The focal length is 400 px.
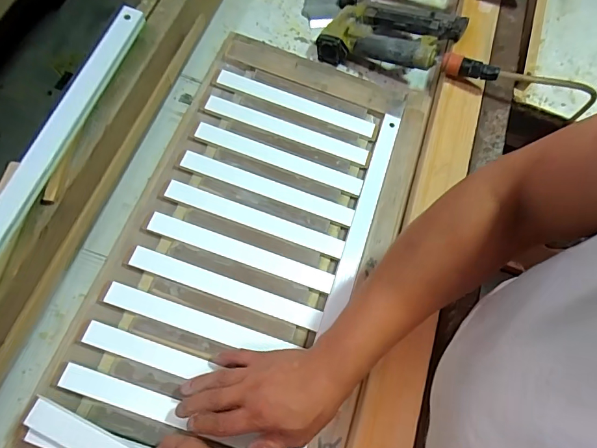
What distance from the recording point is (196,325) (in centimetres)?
45.0

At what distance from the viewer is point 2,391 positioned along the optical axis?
0.438 meters

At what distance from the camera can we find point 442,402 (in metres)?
0.370

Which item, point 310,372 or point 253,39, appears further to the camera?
point 253,39

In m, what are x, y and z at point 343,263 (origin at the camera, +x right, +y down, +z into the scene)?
(0.056, 0.049, 0.496)

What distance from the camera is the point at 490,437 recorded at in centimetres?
27.3

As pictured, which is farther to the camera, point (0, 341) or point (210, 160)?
point (210, 160)

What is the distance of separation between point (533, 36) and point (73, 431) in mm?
895

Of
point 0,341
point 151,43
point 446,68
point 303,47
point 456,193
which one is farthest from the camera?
point 303,47

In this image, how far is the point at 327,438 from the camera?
1.377 ft

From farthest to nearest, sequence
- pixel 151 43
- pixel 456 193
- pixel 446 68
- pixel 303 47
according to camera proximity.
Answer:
pixel 303 47 → pixel 446 68 → pixel 151 43 → pixel 456 193

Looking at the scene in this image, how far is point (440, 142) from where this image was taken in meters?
0.546

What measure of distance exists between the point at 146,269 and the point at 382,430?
313 millimetres

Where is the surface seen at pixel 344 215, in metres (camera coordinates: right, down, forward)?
(0.060, -0.011, 0.519)

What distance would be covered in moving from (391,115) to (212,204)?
0.284 metres

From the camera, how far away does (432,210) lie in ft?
1.155

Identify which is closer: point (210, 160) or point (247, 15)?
point (210, 160)

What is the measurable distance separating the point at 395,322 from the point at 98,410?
312 mm

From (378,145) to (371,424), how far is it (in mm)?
352

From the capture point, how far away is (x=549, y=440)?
22.4 cm

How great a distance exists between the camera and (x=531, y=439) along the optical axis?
0.237 m

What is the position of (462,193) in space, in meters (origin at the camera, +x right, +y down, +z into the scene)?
(0.135, -0.025, 0.331)

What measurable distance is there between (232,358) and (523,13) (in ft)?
2.204
